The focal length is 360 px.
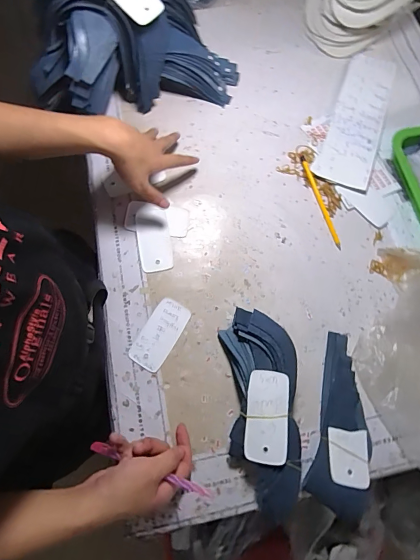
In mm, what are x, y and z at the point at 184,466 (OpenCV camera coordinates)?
(-33, 232, 495)

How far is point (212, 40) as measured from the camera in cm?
66.9

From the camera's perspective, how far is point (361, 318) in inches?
22.84

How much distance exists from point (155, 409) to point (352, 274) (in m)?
0.367

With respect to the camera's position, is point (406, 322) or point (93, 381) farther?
point (406, 322)

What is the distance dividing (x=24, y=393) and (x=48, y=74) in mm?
502

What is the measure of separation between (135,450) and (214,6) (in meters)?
0.833

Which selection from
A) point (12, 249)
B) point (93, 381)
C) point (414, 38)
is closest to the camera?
point (12, 249)

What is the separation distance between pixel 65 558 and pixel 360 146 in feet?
5.833

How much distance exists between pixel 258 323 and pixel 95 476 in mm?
276

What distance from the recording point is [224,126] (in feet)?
2.083

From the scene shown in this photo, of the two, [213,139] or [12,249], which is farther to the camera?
[213,139]

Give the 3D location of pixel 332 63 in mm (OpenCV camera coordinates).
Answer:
(255, -449, 684)

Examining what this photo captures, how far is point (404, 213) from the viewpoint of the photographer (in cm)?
61.4

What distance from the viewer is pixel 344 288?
0.587 meters

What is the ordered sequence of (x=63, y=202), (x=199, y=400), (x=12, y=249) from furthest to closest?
(x=63, y=202)
(x=199, y=400)
(x=12, y=249)

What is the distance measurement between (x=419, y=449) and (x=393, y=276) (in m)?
0.242

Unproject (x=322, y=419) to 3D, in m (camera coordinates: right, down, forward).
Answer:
(0.155, 0.187, 0.534)

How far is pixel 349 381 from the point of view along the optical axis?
55.4cm

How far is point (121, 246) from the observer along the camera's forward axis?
57.0 cm

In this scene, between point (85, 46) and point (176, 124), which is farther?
point (176, 124)

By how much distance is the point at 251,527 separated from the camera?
1.187m

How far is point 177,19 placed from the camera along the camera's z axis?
585 millimetres
